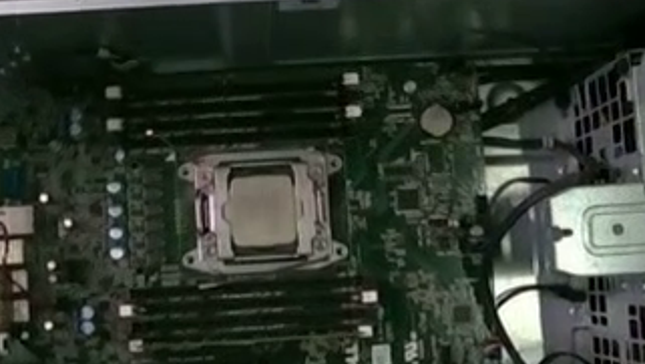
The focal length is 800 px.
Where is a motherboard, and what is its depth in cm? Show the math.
Location: (240, 268)
Endpoints: (25, 343), (481, 319)
Size in pixels = √((481 - 25)² + (343 - 319)²) = 457 px
True size ≈ 28.4 cm
Distance from the camera = focal length × true size / size in pixels = 800 × 28.4 / 457 = 49.7 cm
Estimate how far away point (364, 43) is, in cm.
47.0
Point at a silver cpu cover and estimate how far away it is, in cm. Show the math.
Location: (262, 202)
Endpoints: (196, 216), (329, 207)
Size in pixels = √((329 - 196)² + (216 - 207)²) = 133 px
True size ≈ 8.3 cm
Distance from the camera = focal length × true size / size in pixels = 800 × 8.3 / 133 = 49.9 cm
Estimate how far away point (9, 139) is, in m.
0.480
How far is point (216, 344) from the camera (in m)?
0.495
